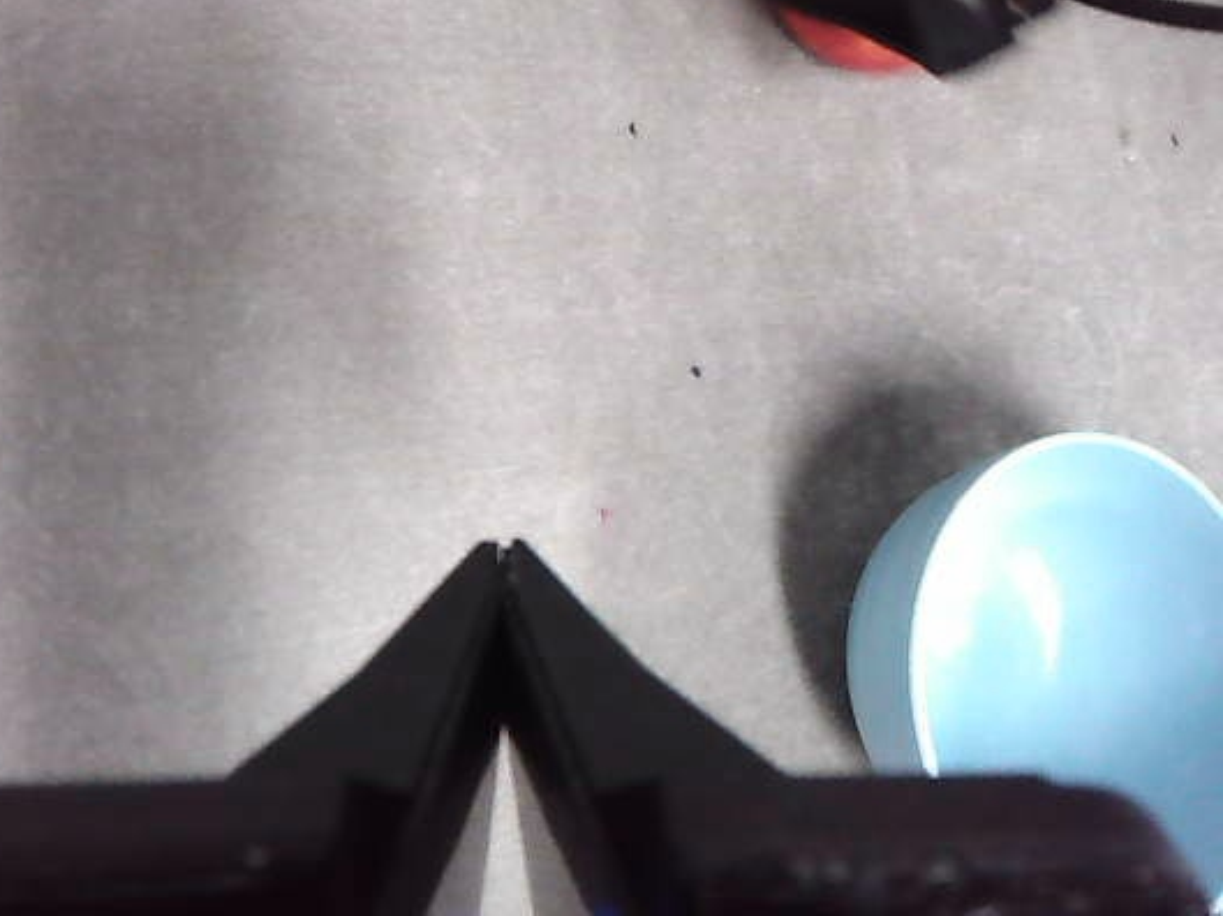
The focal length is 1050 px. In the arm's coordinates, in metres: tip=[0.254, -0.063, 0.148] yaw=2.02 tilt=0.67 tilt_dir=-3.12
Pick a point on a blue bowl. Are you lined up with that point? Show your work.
Blue bowl: at (1034, 628)
Where the gripper would land if lowered vertically: (327, 621)
Offset right in the image ≈ 0.216 m
Offset up in the image ≈ -0.003 m
Image right, in the arm's axes = (cos(yaw), sin(yaw)) = (cos(2.02), sin(2.02)) = (-0.434, 0.901)
Image up, in the arm's axes = (-sin(yaw), cos(yaw)) = (-0.901, -0.434)
Move = offset right · image right + offset up · image up = 0.216 · (-0.434, 0.901) + (-0.003) · (-0.901, -0.434) = (-0.091, 0.196) m
New position = tip + move = (0.254, -0.063) + (-0.091, 0.196) = (0.163, 0.133) m
Distance to move = √((-0.091)² + 0.196²) = 0.216 m
Lined up (within 0.02 m)? 0.216 ≥ 0.02, so no
